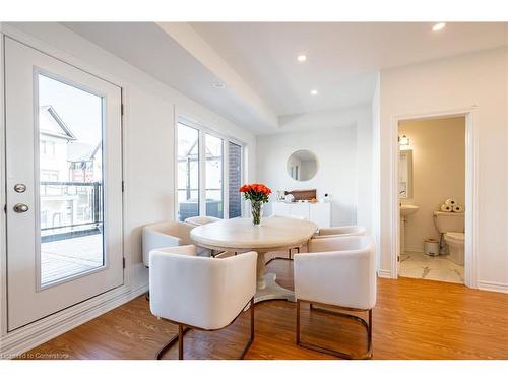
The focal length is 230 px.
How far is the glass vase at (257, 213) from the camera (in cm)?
245.9
